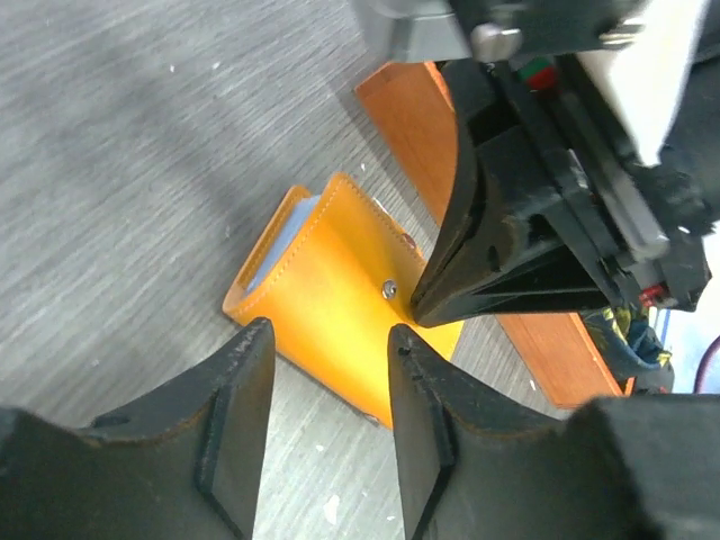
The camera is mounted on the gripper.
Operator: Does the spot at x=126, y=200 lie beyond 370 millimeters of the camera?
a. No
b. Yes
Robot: a
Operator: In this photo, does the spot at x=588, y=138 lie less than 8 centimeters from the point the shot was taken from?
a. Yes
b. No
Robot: b
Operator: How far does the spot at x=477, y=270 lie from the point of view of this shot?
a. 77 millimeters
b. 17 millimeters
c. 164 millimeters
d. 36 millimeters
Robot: c
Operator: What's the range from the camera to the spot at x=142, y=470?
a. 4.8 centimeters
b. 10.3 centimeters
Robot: a
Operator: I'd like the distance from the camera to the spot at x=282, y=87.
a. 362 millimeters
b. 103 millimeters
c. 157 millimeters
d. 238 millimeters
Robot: d
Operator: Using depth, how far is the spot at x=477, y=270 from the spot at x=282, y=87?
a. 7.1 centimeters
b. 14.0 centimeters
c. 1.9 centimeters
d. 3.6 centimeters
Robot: b
